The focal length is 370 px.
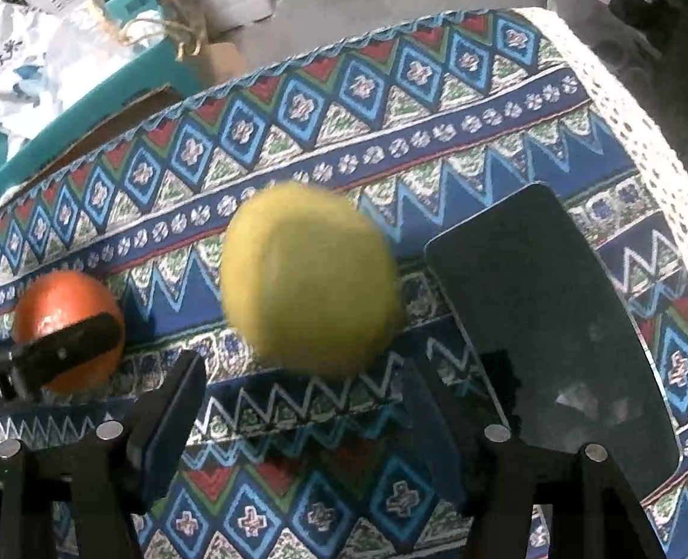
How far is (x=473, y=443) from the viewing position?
0.246ft

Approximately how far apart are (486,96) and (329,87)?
91mm

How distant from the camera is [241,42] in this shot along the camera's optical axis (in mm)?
834

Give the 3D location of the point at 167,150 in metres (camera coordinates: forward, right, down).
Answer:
(0.200, -0.108, -0.080)

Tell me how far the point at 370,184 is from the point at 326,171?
0.03 meters

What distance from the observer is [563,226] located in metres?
0.15

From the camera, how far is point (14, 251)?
0.680 ft

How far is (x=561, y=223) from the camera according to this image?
5.87 inches

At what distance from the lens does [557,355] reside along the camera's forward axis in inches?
5.30

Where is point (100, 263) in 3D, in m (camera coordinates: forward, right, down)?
(0.198, -0.154, -0.009)

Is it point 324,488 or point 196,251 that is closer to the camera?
point 324,488

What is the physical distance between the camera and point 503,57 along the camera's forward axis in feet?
0.58

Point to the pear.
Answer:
(309, 286)

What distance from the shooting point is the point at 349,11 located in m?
0.82

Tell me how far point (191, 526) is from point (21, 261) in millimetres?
232

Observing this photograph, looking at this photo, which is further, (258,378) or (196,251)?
(196,251)

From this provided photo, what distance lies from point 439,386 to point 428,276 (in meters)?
0.08
